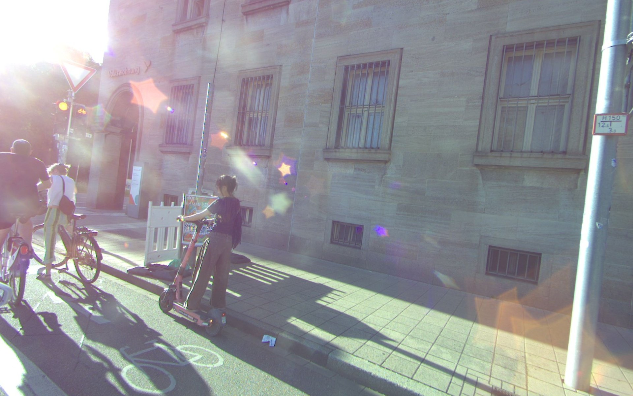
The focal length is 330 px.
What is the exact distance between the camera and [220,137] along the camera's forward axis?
992 cm

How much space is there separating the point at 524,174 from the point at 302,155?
190 inches

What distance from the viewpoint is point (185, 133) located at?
10687mm

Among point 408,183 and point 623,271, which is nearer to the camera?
point 623,271

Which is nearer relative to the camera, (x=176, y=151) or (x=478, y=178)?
(x=478, y=178)

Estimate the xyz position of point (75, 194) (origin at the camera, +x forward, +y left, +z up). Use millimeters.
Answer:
(4923, 3666, 185)

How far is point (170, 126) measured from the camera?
11.3 metres

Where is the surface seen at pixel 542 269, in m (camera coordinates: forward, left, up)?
(5.60, -3.87, -1.03)

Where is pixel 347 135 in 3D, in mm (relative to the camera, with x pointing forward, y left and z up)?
(8082, -731, 1708)

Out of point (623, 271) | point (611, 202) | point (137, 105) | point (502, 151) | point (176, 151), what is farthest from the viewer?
point (137, 105)

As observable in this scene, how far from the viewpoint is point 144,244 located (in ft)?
25.3

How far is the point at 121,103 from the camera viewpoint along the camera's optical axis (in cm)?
1359

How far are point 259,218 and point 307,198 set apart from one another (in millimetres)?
1630

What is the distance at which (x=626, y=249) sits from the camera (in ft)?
16.5

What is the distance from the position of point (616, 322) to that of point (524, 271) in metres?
1.35

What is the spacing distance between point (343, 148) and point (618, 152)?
5256 mm

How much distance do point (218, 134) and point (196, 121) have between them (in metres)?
1.18

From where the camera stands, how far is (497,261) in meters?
6.12

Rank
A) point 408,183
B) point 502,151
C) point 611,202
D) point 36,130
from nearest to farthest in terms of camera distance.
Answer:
point 611,202 → point 502,151 → point 408,183 → point 36,130

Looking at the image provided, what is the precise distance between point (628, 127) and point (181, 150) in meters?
10.7

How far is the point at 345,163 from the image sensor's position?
7678mm

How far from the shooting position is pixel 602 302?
10.0 ft

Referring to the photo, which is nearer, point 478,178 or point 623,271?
point 623,271
